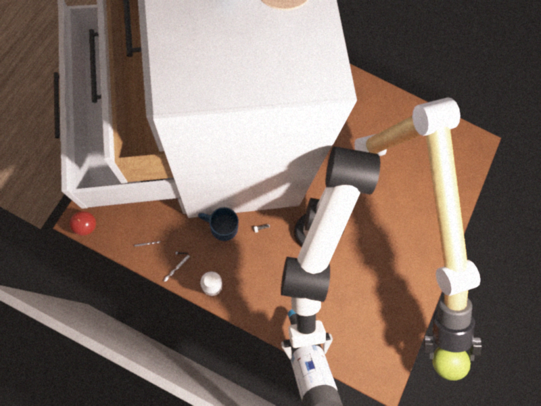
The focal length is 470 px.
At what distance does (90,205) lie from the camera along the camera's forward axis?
1.097 m

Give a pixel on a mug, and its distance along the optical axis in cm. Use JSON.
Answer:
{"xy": [222, 223], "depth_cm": 128.3}

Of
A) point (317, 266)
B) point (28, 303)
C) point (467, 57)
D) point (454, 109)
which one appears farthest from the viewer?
point (467, 57)

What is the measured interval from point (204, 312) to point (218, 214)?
2.491ft

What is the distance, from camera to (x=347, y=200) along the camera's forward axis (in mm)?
887

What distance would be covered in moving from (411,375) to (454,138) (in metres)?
1.015

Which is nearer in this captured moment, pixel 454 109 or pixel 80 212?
pixel 454 109

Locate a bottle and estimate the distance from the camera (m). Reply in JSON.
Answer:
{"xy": [313, 374], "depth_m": 0.966}

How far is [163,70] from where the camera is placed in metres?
0.719

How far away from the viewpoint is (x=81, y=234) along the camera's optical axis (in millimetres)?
1211

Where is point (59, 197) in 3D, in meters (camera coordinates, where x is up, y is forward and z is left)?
(0.024, 1.948, 0.883)

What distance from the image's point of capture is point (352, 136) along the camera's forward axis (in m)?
1.393

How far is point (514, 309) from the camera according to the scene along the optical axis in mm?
2006

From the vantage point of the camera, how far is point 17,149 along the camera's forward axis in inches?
60.27

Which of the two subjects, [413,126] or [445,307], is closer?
[413,126]

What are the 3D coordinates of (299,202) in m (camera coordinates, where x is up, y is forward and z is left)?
(0.001, 1.287, -0.079)

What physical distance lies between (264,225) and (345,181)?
453mm

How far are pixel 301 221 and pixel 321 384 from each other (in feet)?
1.494

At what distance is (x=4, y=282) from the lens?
186.0 cm
